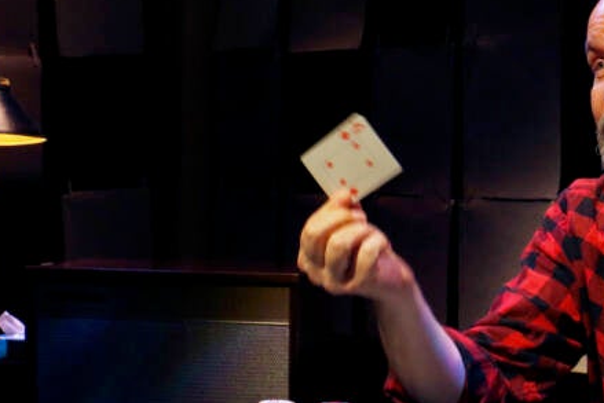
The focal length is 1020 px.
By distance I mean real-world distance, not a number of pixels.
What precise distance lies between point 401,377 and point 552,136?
7.58 ft

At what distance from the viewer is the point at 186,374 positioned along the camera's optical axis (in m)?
3.42

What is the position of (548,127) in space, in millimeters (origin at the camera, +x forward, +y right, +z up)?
(3946, 972, 296)

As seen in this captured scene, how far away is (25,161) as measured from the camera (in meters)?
4.74

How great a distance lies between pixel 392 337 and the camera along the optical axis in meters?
1.80

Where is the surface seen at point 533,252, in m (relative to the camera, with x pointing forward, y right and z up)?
(2.24, 0.52, -0.11)

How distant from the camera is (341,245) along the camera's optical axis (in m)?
1.63

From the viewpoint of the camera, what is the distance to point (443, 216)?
4286mm

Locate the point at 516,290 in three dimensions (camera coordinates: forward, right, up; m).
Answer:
(2.19, 0.47, -0.20)

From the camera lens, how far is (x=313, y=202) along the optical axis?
4.81 meters

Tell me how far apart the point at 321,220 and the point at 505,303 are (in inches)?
27.5

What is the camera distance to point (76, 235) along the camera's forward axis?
4.83 m

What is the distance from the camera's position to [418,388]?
1.83 m

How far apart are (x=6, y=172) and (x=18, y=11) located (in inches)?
28.2

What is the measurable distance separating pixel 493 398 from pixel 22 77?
338 cm

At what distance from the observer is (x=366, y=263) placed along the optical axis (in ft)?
5.42
